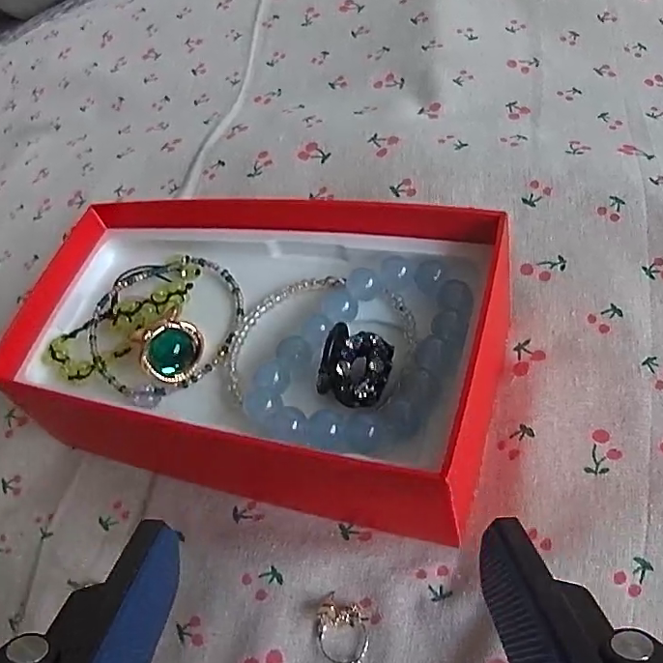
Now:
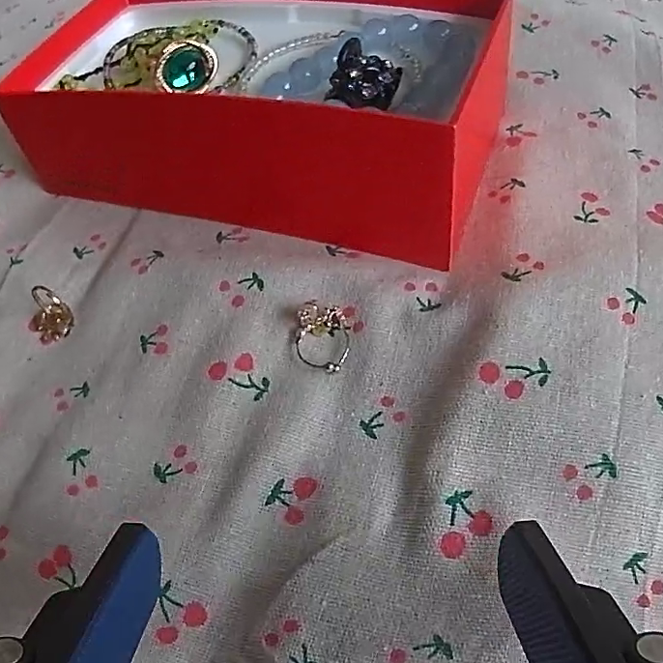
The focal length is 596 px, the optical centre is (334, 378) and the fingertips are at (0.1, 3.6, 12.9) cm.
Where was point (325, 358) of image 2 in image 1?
[348, 652]
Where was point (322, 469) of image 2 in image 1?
out of view
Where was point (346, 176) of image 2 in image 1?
[347, 495]
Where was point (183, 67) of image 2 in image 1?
[168, 351]
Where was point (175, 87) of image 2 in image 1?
[163, 377]
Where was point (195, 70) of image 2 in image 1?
[181, 353]
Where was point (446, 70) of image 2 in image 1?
[440, 346]
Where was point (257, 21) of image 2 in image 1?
[240, 259]
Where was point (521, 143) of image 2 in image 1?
[529, 370]
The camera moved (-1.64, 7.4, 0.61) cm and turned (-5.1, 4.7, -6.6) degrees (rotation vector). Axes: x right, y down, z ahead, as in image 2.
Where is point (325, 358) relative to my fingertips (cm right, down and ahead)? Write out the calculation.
In image 1: (348, 652)
Lens distortion: too large to triangulate
Estimated depth ≈ 16.9 cm
Right of the camera = (x - centre x) · depth / focal length = (325 - 334) · 16.9 / 596 = -0.3 cm
Down from the camera = (y - centre y) · depth / focal length = (358 - 378) · 16.9 / 596 = -0.6 cm
Offset = (right, down, depth) - fingertips = (-0.3, -0.6, 16.9) - (0.1, 3.6, 12.9) = (-0.4, -4.2, 4.0) cm
Between the fingers? no
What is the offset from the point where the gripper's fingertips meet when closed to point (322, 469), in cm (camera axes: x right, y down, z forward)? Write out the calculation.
In image 1: out of view, so can't triangulate
Estimated depth ≈ 15.2 cm
Right of the camera = (x - centre x) · depth / focal length = (322 - 334) · 15.2 / 596 = -0.3 cm
Down from the camera = (y - centre y) · depth / focal length = (469 - 378) · 15.2 / 596 = 2.3 cm
Offset = (right, down, depth) - fingertips = (-0.3, 2.3, 15.2) - (0.1, 3.6, 12.9) = (-0.4, -1.3, 2.3) cm
Between the fingers? no
